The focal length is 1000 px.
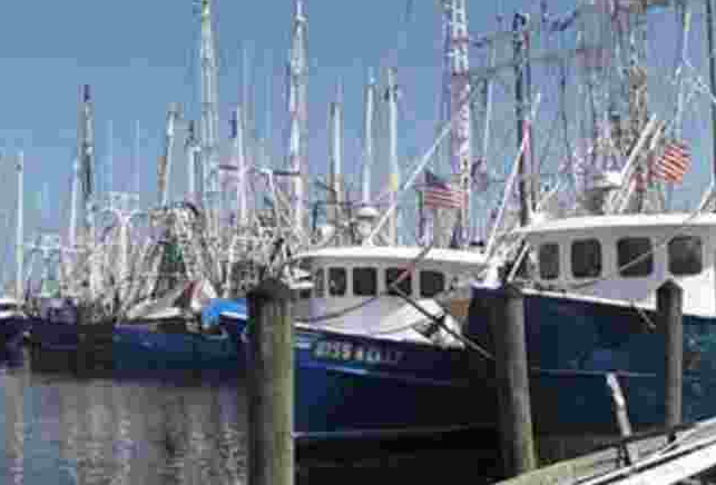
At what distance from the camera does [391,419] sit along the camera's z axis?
21880 millimetres

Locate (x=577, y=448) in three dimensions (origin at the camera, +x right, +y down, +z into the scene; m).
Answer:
(4.15, 3.91, 18.79)

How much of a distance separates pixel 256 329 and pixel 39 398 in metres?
39.8

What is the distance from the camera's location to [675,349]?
1466 centimetres

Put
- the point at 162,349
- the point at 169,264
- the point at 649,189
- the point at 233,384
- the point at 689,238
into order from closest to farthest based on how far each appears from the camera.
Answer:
1. the point at 689,238
2. the point at 649,189
3. the point at 233,384
4. the point at 162,349
5. the point at 169,264

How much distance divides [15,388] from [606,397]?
40.4 metres

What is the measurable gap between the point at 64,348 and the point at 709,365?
6745 cm

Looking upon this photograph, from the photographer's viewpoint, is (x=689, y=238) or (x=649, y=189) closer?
(x=689, y=238)

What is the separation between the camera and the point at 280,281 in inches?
357

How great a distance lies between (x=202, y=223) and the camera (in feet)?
241

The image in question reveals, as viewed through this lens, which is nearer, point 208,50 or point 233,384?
point 233,384

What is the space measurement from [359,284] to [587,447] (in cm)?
796

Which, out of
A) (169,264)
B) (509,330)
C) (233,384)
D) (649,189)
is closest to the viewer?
(509,330)

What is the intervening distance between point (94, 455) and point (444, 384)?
36.9 feet

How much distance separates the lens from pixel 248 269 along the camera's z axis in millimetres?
68478

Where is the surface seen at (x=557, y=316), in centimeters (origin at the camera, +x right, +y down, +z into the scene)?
(369, 137, 1840)

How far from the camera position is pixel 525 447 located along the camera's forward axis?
1178cm

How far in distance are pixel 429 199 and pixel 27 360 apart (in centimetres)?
5612

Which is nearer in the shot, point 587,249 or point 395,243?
point 587,249

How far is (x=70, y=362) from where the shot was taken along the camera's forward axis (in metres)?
73.4

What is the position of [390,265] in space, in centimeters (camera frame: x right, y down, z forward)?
(80, 56, 2459)

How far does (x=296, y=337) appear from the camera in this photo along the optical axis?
2097cm

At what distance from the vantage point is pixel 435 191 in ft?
90.9
